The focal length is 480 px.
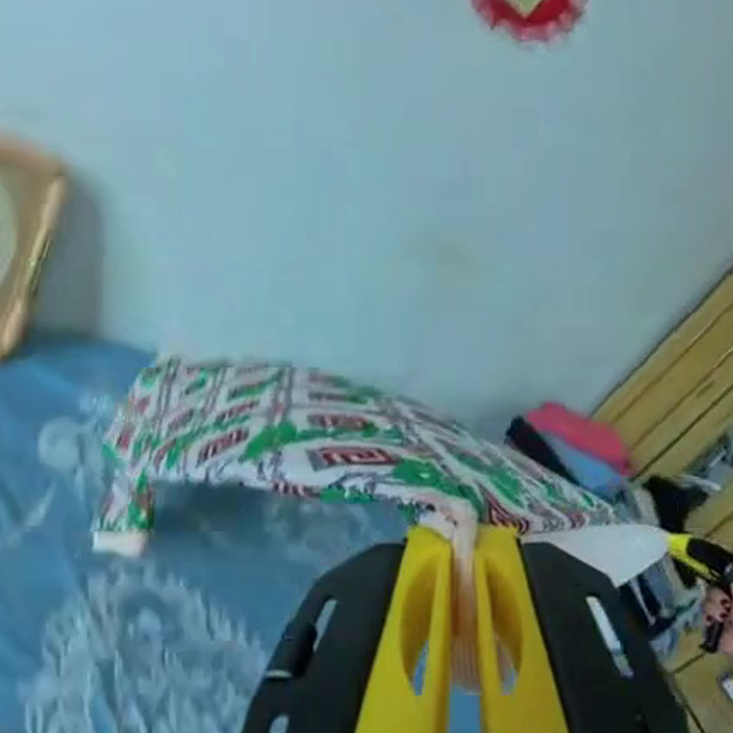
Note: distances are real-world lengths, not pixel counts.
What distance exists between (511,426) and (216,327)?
87.6 cm

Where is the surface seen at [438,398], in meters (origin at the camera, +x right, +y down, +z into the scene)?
(0.208, 0.091, 1.418)

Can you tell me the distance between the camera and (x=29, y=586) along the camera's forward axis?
1.537ft

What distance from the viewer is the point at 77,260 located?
836 millimetres

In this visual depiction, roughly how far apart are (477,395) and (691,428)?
2.394ft

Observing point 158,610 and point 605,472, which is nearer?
point 158,610

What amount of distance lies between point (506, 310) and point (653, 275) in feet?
1.763

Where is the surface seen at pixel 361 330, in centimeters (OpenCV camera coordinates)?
(-1.3, -8.5, 117.4)

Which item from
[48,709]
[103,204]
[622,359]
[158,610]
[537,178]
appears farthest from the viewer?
[622,359]

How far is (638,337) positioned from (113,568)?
5.417 feet

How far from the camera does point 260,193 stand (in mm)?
901

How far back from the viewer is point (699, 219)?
1.277m

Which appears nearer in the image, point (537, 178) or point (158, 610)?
point (158, 610)

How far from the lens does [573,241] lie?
47.39 inches

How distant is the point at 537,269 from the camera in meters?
1.226

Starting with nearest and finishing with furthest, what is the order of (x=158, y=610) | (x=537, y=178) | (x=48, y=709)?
(x=48, y=709), (x=158, y=610), (x=537, y=178)

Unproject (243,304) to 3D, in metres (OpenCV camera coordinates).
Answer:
(-0.254, -0.136, 1.027)

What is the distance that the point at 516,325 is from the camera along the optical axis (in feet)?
4.369

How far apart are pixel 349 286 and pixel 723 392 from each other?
1.217m

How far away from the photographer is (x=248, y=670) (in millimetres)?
513

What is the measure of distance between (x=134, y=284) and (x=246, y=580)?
23.80 inches

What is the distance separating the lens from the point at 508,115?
948mm

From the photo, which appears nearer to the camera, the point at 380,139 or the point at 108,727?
the point at 108,727
